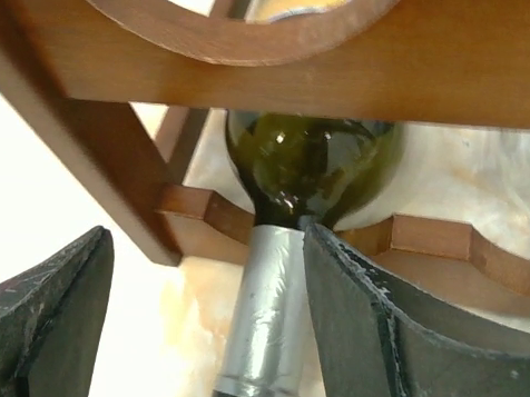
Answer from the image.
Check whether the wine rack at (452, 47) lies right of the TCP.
Yes
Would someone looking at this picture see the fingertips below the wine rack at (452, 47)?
Yes
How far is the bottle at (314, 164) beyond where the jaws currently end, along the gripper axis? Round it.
About 3 centimeters
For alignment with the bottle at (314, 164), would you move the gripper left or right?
Right
